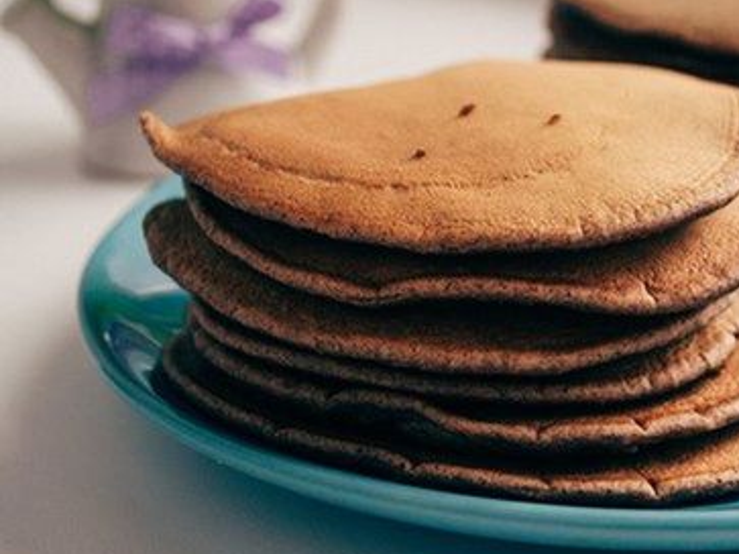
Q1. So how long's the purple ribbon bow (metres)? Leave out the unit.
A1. 0.053

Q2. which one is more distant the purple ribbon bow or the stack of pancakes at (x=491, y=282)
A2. purple ribbon bow

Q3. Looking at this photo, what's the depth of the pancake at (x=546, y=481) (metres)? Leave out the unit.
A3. 0.440

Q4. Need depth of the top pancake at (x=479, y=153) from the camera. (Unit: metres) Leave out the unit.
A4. 0.466

